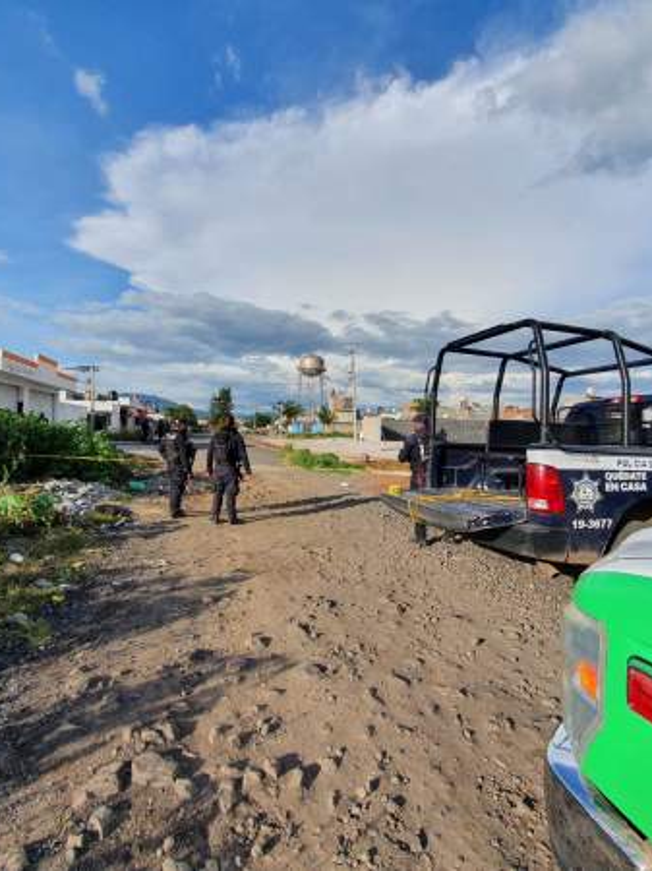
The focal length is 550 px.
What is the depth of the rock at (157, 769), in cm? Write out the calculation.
Endpoints: (130, 769), (177, 769)
Actual size: about 19.2 cm
Size in the image = 177 - 130 = 47 px
Distance = focal length * actual size / size in the image = 550 * 19.2 / 47 = 224.7 cm
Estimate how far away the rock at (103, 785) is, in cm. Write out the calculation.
Endpoints: (70, 803), (129, 769)
Actual size: about 26.7 cm
Size in the image = sqrt((129 - 70)^2 + (803 - 769)^2) = 68 px
Distance = focal length * actual size / size in the image = 550 * 26.7 / 68 = 216.0 cm
